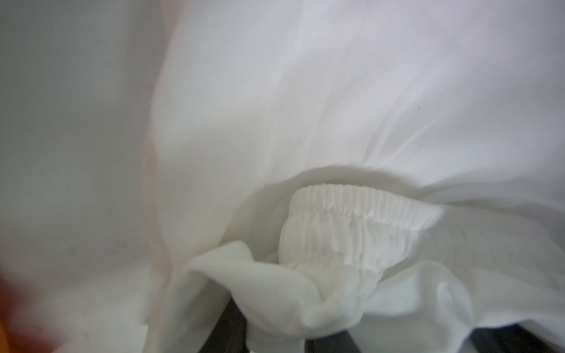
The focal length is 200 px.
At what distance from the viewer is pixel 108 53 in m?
0.070

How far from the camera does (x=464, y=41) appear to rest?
64mm

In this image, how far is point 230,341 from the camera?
61 millimetres

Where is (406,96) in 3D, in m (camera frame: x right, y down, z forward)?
(0.042, -0.025, 0.068)

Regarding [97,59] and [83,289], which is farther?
[83,289]

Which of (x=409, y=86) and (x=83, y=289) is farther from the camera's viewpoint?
(x=83, y=289)

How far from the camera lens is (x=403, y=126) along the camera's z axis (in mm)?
70

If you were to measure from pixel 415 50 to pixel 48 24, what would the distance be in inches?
4.71

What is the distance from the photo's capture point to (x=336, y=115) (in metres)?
0.067

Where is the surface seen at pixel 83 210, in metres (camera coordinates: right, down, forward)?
(-0.084, 0.013, 0.084)

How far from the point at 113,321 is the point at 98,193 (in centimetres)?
6.5

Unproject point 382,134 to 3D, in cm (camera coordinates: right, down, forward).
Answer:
(3.5, -1.4, 7.0)

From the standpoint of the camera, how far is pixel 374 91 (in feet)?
0.215

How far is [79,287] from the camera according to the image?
3.65 inches

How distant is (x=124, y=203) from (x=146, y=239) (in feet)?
0.060

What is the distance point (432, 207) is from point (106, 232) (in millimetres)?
137

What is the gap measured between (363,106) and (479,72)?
0.136 ft

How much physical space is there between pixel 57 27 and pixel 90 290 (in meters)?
0.103

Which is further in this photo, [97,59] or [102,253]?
[102,253]

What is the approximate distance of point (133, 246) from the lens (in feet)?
0.300

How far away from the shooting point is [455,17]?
0.199 ft
